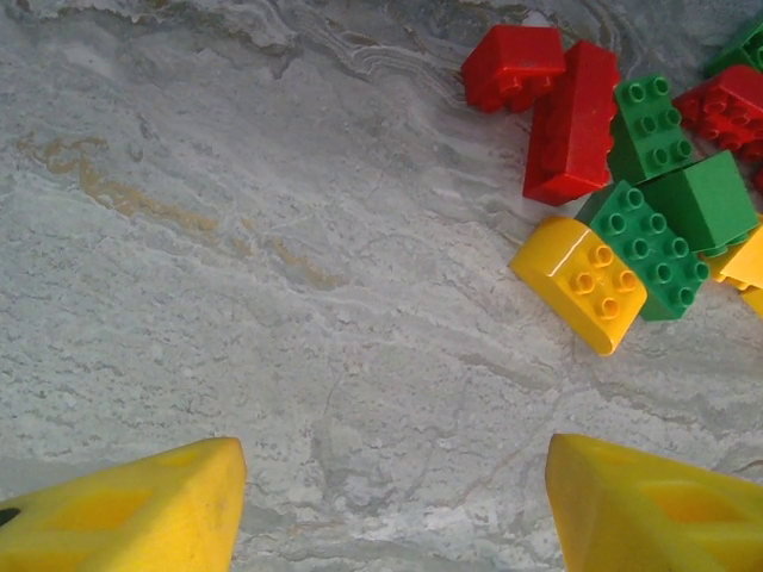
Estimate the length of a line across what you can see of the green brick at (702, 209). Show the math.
Real size ≈ 4.3 cm
Edge pixels: (685, 168), (720, 253)
Size in the image = √((720 − 685)² + (253 − 168)²) = 92 px
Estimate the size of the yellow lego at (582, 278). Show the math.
Real size ≈ 5.9 cm
Edge pixels: (534, 232), (630, 325)
Size in the image = √((630 − 534)² + (325 − 232)²) = 134 px
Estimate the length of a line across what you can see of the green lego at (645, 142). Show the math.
Real size ≈ 4.7 cm
Edge pixels: (623, 82), (658, 176)
Size in the image = √((658 − 623)² + (176 − 82)²) = 100 px
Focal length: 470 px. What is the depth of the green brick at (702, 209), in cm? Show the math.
Depth = focal length × real size ÷ size in the image = 470 × 4.3 ÷ 92 = 22.0 cm
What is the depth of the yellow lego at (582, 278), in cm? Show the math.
Depth = focal length × real size ÷ size in the image = 470 × 5.9 ÷ 134 = 20.7 cm
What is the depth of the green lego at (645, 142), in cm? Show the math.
Depth = focal length × real size ÷ size in the image = 470 × 4.7 ÷ 100 = 22.1 cm
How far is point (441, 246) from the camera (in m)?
0.204
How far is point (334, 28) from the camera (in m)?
0.201
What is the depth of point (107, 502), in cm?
7.1
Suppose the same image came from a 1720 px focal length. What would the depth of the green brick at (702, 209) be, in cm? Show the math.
Depth = focal length × real size ÷ size in the image = 1720 × 4.3 ÷ 92 = 80.4 cm
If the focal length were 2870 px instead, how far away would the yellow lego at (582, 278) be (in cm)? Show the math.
Depth = focal length × real size ÷ size in the image = 2870 × 5.9 ÷ 134 = 126.4 cm
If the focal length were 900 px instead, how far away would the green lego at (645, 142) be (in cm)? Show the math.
Depth = focal length × real size ÷ size in the image = 900 × 4.7 ÷ 100 = 42.3 cm
